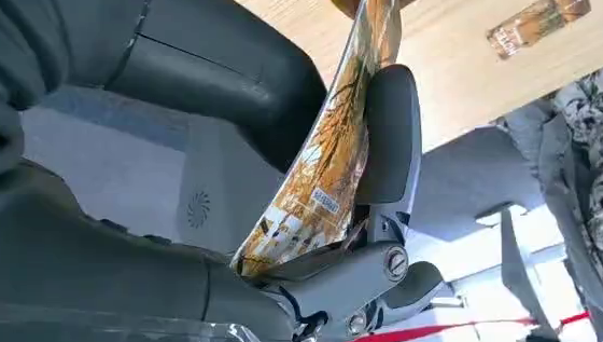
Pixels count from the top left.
(1) What distance is point column 601, row 207 from the camera at? Use inches.
Solution: 27.9
(2) What distance is point column 460, row 338 from the camera at? Use inches.
Solution: 209.4
(3) What distance is point column 551, row 58 from the camera at? Use inches.
Solution: 17.8
(4) What distance is point column 593, row 164 from the camera at? Use inches.
Solution: 29.6
(5) What distance is point column 459, row 96 from the camera at? Use inches.
Solution: 19.0
(6) What distance is point column 222, row 185 from the camera at? Use inches.
Solution: 46.5
(7) How distant is point column 593, row 164 from point column 592, row 158? Use inches.
Solution: 0.5
(8) Along the viewing direction, how far away is point column 592, row 158? Use inches.
Solution: 29.8
